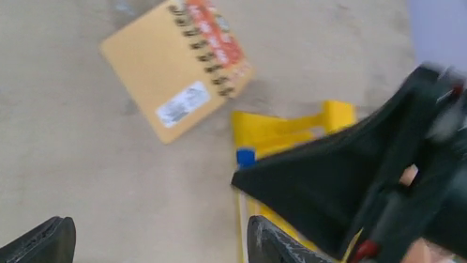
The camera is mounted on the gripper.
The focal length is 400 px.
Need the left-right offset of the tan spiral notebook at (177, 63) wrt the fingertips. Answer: Right 0.005 m
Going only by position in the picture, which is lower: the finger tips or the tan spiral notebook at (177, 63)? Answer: The finger tips
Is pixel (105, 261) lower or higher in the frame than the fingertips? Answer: Lower
